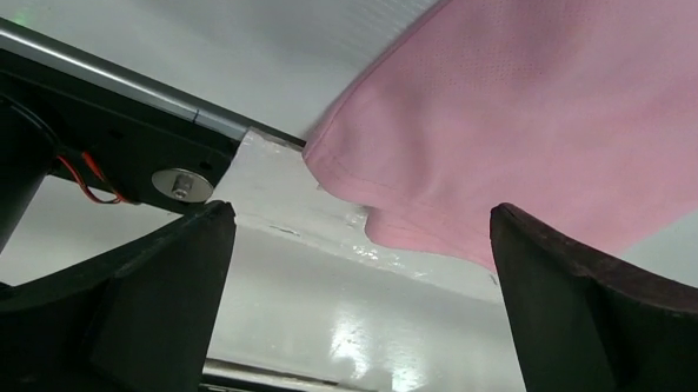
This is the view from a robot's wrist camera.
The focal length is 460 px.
The approach depth from the fingertips to the pink cloth at [573, 88] is about 2 inches.
I need to move sideways to line up with the pink cloth at [573, 88], and the move is 3 inches right.
